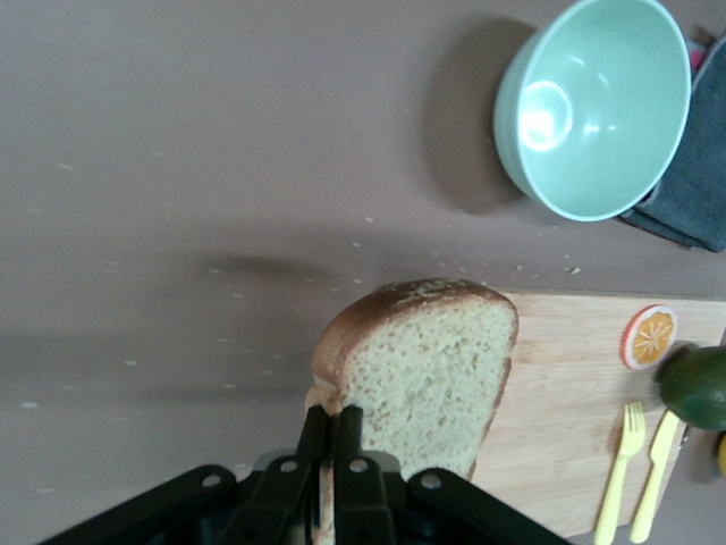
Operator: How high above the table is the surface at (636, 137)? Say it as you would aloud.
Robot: Thirty-nine millimetres
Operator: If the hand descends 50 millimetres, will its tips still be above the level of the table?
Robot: Yep
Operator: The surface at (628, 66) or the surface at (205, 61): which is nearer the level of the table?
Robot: The surface at (205, 61)
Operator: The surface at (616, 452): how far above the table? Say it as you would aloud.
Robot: Sixteen millimetres
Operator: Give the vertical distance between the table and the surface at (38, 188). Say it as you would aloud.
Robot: Zero millimetres
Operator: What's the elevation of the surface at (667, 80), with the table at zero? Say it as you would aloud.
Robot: Fifty millimetres
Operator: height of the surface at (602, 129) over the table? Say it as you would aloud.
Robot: Twenty-four millimetres
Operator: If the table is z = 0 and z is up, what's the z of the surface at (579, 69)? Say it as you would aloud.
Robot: Twenty-one millimetres
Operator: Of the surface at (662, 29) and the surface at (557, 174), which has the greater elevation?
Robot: The surface at (662, 29)
